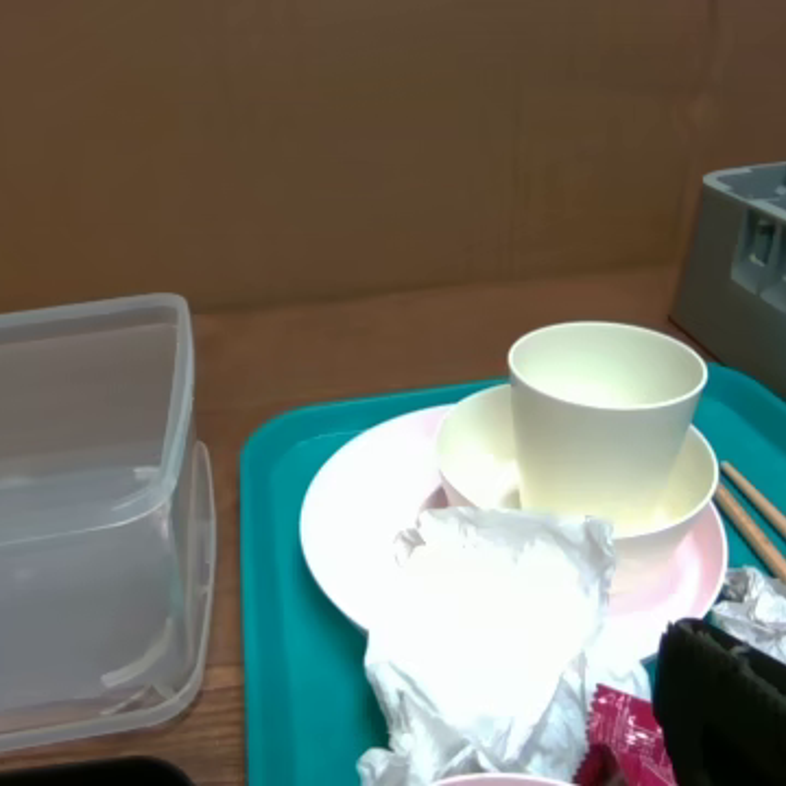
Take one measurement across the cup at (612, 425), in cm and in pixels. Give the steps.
Real size ~ 6.6 cm
Opposite edges: (512, 396), (679, 446)
Size in pixels = sqrt((679 - 512)**2 + (446 - 396)**2) = 174 px
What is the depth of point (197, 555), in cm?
34.0
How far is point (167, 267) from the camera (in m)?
0.59
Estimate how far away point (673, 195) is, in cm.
58.9
